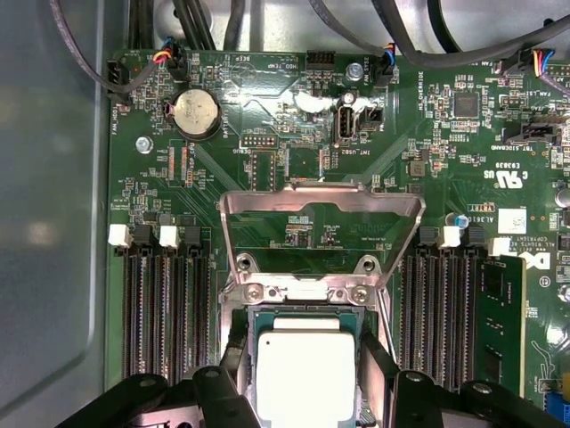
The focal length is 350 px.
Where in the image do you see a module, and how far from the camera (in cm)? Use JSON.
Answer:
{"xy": [500, 321], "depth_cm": 13.9}

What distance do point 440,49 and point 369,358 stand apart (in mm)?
148

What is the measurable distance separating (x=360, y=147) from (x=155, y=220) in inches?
3.86

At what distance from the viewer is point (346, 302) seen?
155 mm

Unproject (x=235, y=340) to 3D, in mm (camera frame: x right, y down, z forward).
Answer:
(-18, 46, 136)

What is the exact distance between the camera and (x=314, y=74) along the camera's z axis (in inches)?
6.29

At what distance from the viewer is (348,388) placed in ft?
0.488

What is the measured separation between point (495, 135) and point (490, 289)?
0.070m

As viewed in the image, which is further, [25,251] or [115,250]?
[115,250]

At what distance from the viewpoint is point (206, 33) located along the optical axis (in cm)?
17.1

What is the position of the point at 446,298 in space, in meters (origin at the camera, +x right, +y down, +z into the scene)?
(0.073, 0.034, 0.156)

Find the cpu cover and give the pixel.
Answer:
(321, 198)

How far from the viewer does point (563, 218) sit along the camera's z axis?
161 mm

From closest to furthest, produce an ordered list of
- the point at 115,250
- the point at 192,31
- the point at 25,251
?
the point at 25,251
the point at 115,250
the point at 192,31

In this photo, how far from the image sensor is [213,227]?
159mm

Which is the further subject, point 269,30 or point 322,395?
point 269,30

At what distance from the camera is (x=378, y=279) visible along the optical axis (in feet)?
0.521

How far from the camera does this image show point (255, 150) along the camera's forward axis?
159 millimetres

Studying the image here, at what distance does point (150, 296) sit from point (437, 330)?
0.128 metres
